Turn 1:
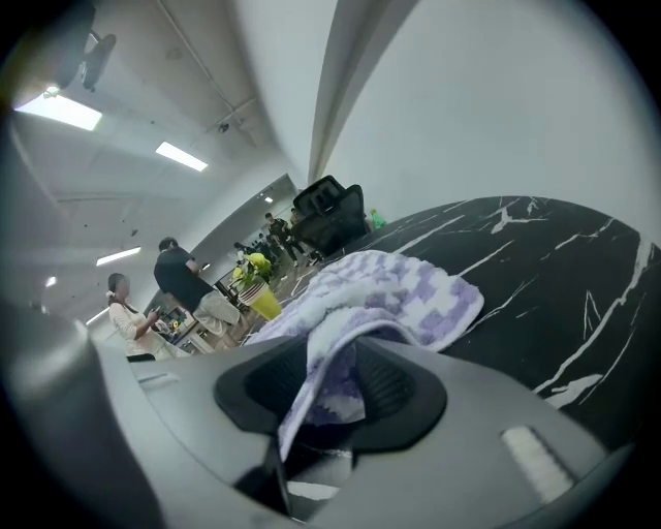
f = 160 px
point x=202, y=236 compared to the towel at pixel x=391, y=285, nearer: The towel at pixel x=391, y=285
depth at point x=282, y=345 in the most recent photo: 0.089 m
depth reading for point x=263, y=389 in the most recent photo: 0.061 m
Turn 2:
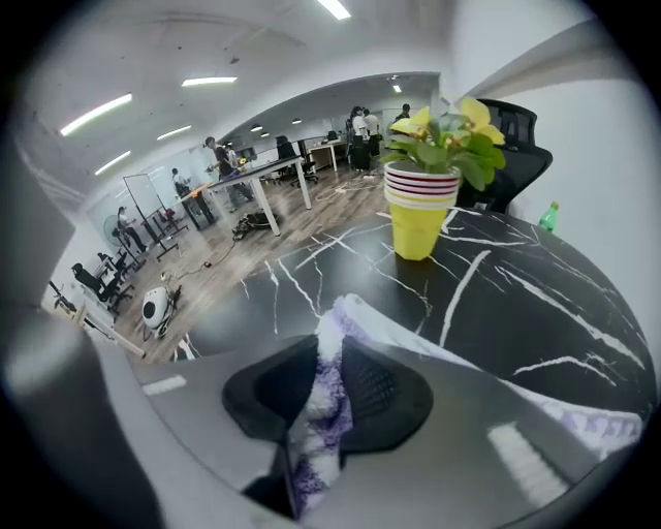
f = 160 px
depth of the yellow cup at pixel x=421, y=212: 0.130 m
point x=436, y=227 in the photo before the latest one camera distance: 0.291 m
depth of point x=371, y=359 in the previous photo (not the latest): 0.085 m
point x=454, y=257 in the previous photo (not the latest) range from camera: 0.195 m
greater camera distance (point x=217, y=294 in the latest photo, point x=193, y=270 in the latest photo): Point x=193, y=270 in the latest photo
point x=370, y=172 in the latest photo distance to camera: 3.368 m
